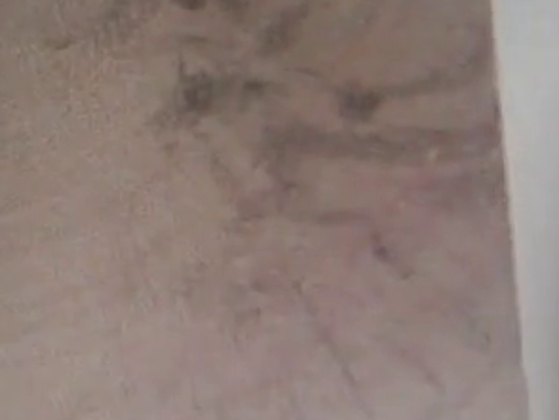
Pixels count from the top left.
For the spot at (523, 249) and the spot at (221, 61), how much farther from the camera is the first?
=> About 8.2 cm
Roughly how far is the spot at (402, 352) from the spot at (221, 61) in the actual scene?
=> About 4.4 cm
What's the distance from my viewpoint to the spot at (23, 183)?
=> About 12.3 cm
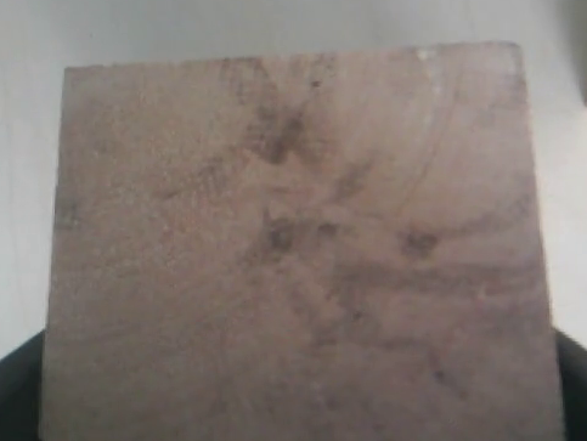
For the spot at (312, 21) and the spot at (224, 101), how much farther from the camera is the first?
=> About 10.0 cm
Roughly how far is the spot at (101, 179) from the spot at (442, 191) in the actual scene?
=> About 5.0 cm
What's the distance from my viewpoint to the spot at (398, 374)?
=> About 7.9 cm
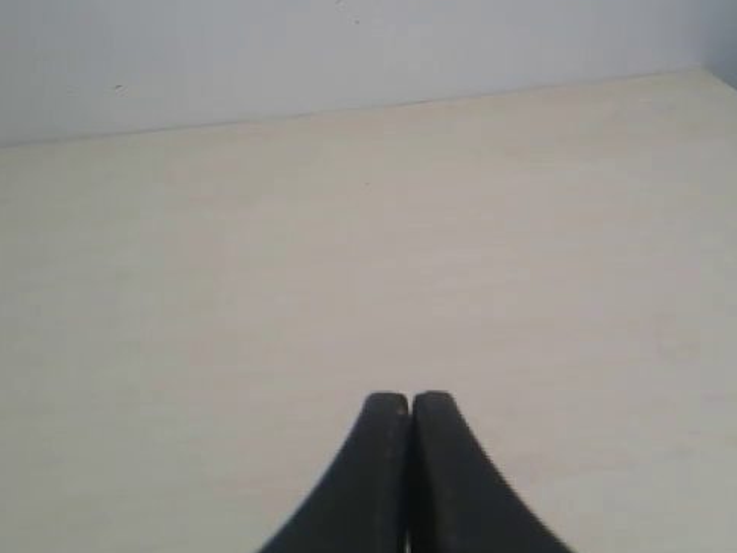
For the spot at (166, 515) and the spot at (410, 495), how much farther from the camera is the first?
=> About 23.6 cm
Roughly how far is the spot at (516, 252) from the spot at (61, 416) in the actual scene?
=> About 27.8 cm
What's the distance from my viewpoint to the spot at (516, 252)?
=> About 48.1 cm
